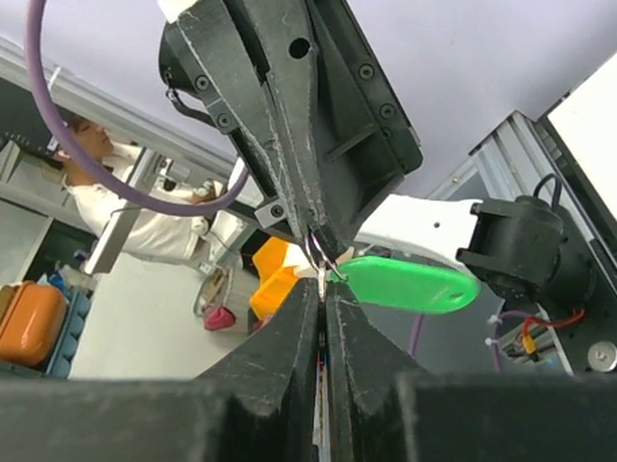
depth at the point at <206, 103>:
223 millimeters.
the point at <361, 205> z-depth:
195 millimeters.
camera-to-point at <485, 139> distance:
755 millimeters.
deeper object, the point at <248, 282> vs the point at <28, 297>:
The point at <248, 282>.
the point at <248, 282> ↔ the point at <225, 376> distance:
2780 millimeters.
